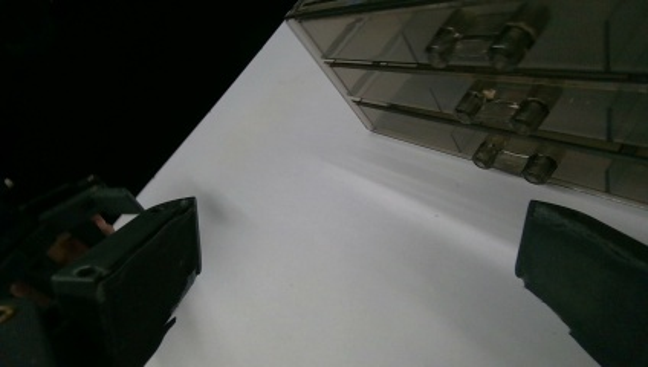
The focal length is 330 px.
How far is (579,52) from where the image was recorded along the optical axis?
0.098 metres

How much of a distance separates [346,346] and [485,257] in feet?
0.279

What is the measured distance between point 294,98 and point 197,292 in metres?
0.212

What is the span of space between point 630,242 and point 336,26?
0.146 m

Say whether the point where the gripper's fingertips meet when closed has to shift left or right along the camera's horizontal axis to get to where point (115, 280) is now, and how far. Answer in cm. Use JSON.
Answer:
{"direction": "left", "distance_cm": 4.5}

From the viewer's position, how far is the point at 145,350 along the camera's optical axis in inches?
2.47

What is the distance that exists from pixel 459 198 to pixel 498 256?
0.127 ft

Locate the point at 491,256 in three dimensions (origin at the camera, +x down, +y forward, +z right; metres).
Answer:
(0.034, 0.157, 0.080)

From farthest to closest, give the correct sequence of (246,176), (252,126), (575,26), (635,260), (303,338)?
(252,126), (246,176), (303,338), (575,26), (635,260)

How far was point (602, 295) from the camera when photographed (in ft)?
0.218

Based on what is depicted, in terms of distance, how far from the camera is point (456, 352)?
14.5cm

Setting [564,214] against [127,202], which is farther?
[127,202]

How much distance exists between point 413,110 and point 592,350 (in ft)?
0.468

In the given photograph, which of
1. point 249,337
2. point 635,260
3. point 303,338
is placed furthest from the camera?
point 249,337

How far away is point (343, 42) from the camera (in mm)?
174

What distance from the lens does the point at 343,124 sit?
280 millimetres

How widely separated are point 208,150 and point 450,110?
1.064 feet

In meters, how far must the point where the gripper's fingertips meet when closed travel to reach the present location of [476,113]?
0.078

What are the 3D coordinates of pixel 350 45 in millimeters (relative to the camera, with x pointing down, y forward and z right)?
(-73, 173, 15)

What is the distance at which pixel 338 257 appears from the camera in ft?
0.690

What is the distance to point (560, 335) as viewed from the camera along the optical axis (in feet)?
0.418

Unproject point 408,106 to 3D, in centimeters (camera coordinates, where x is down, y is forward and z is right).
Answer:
(-4.4, 18.7, 4.9)

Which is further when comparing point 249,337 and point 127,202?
point 127,202

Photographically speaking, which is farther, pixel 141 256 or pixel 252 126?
pixel 252 126

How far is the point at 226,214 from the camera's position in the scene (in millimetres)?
314

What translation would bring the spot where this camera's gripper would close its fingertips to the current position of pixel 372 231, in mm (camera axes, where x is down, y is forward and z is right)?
(21, 93, 22)

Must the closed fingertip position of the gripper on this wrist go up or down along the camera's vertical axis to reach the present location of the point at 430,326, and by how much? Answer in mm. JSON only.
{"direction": "down", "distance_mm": 59}
